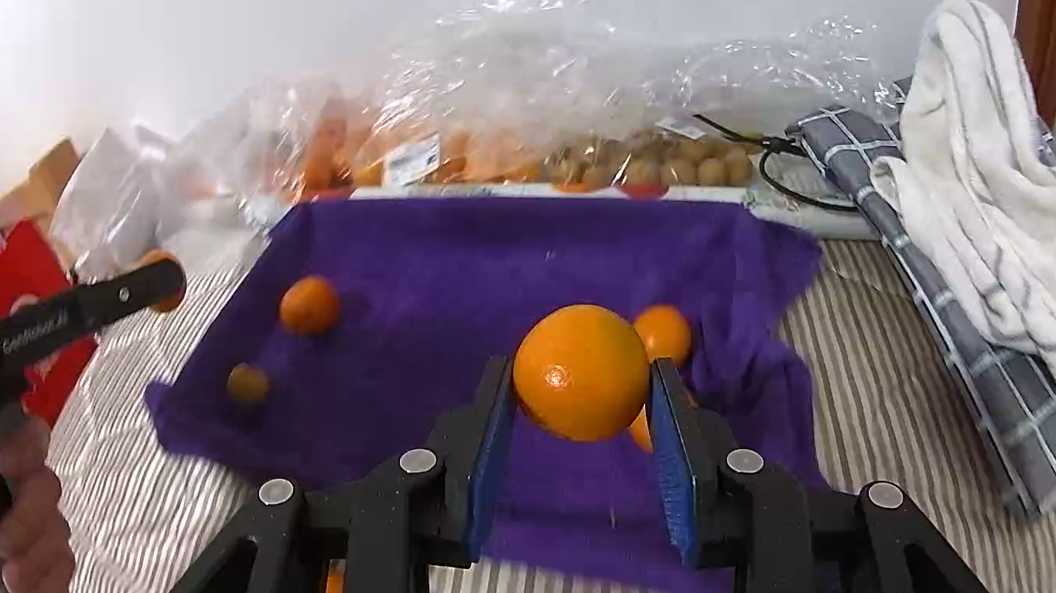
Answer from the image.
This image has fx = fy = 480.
Is the orange near (582, 366) too wide to be grasped by fingers that can open only to 7 centimeters?
1: Yes 2: No
Answer: 2
If a person carried the purple towel near (445, 283) to the orange near (582, 366), would they be moving it farther from the camera or closer to the camera?
1: closer 2: farther
Answer: 1
